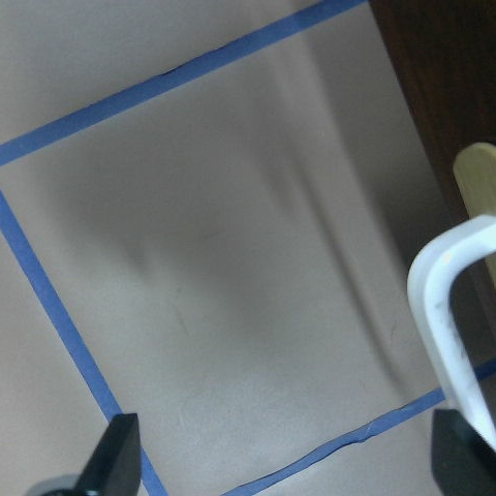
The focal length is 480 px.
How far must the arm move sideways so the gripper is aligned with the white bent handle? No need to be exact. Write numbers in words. five centimetres to the right
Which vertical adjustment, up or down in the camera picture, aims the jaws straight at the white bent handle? up
